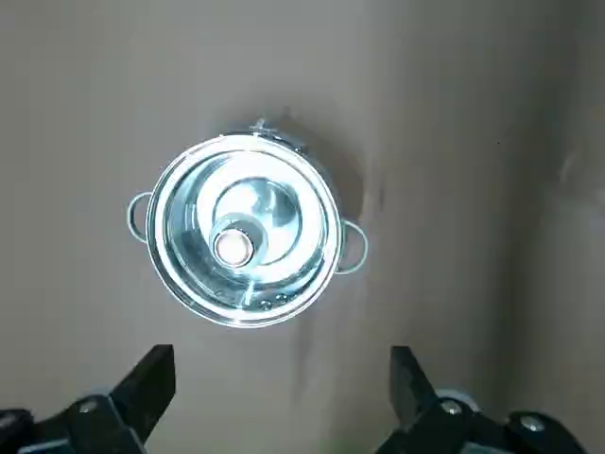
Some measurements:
The width across the lid works out to 24 centimeters.
Relative to the camera, the lid sits at a depth of 40 centimeters.
